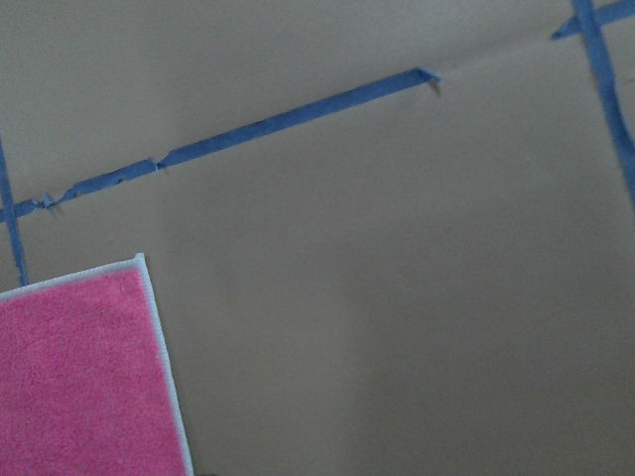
Prompt: what is distance of pixel [309, 368] to the camera
Response: 0.284 metres

Prompt: Say the depth of pixel [55, 223].
Response: 0.333 metres

Prompt: Give the depth of pixel [337, 30] relative to the camera.
Response: 0.280 metres

Prompt: How far apart, point to point, are pixel [434, 102] and pixel [309, 368]?
Response: 0.176 metres

Prompt: Distance from pixel [55, 223] to pixel [262, 442]?
Response: 0.214 metres

Prompt: What depth does the camera see pixel [267, 131] at?
Response: 0.292 metres

